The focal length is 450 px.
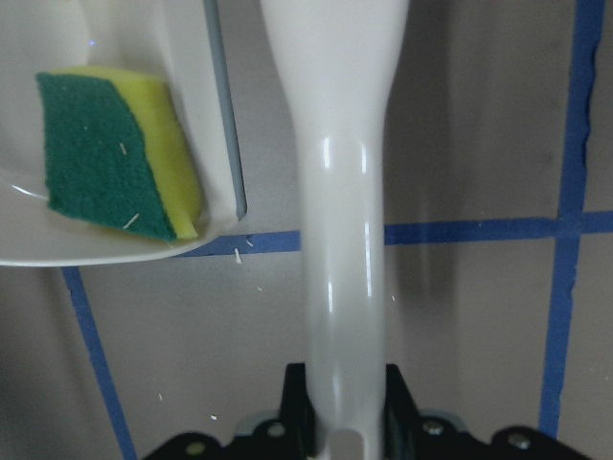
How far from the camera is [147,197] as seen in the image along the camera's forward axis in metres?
0.17

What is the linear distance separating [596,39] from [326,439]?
0.553 ft

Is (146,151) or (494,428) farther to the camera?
(494,428)

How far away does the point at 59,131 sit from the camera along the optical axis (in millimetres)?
171

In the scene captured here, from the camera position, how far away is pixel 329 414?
12.8 centimetres

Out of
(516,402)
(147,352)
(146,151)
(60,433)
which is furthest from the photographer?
(60,433)

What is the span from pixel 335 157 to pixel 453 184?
0.09 meters

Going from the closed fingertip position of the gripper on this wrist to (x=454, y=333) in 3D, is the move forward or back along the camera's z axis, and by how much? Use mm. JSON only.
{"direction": "forward", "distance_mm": 53}

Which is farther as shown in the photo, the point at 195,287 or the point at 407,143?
the point at 195,287

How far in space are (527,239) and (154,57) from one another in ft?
0.58

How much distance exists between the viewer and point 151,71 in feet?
0.61

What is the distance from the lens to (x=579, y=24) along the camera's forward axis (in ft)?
0.53

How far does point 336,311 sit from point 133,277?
5.63 inches

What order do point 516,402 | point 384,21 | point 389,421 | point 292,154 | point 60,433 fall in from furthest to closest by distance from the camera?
point 60,433, point 516,402, point 292,154, point 389,421, point 384,21

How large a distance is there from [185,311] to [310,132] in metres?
0.15

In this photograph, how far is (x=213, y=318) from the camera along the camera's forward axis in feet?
0.75

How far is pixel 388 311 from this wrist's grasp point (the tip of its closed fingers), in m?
0.06

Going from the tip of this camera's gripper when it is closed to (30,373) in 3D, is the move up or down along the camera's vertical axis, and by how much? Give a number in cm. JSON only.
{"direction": "down", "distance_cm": 2.6}

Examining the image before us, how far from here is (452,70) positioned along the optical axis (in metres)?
0.17

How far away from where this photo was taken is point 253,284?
219 mm

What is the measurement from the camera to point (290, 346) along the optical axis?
22.9cm

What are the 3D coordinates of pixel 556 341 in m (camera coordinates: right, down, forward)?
(0.117, 0.051, 0.208)

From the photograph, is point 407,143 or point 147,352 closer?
point 407,143

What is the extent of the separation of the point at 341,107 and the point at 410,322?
0.13 m

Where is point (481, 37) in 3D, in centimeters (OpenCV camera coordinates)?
(6.5, -7.3, 16.7)

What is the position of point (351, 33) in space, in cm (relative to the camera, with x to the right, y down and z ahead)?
(1.1, -4.9, 10.9)

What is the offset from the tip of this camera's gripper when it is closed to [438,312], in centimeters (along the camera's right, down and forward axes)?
(5.0, -1.9, 5.0)
